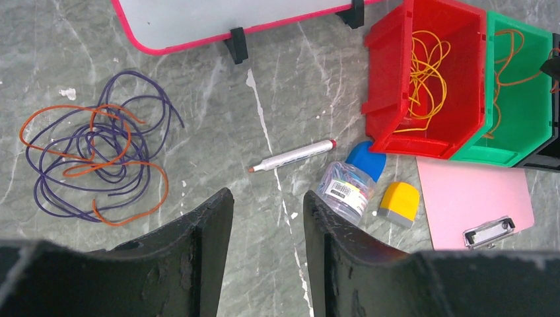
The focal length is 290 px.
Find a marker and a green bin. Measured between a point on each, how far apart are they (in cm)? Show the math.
Marker: at (325, 145), depth ≈ 34.0 cm
Green bin: at (524, 131), depth ≈ 39.0 cm
Gap in the image plane ≈ 28.4 cm
Depth gap = 39.0 - 34.0 = 5.0 cm
Distance = √(gap in the image plane² + depth gap²) = √(28.4² + 5.0²) = 28.8 cm
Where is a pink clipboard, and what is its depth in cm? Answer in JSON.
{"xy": [475, 194], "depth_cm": 42.7}
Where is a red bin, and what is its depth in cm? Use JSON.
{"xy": [448, 18], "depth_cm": 34.2}
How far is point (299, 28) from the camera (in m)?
0.347
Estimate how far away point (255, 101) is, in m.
0.326
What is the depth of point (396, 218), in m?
0.356
